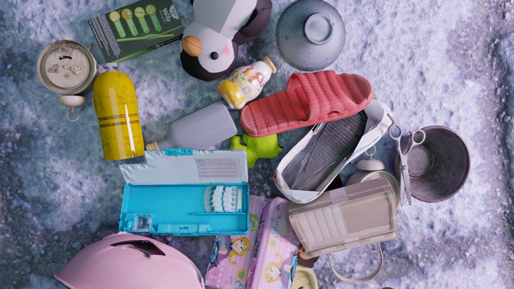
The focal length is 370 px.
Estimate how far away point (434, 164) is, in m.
0.682
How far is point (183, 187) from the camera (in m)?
0.611
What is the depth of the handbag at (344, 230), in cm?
66.6
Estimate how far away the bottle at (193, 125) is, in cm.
67.3
